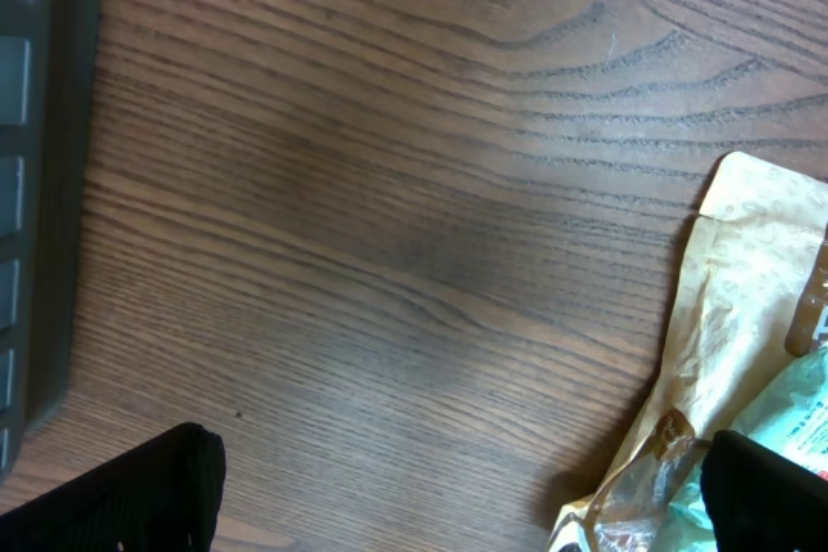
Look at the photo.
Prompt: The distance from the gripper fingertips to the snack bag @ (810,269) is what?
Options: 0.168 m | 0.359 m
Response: 0.168 m

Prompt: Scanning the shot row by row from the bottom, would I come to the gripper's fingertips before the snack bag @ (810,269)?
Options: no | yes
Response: yes

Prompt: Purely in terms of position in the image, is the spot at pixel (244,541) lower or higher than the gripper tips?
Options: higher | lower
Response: lower

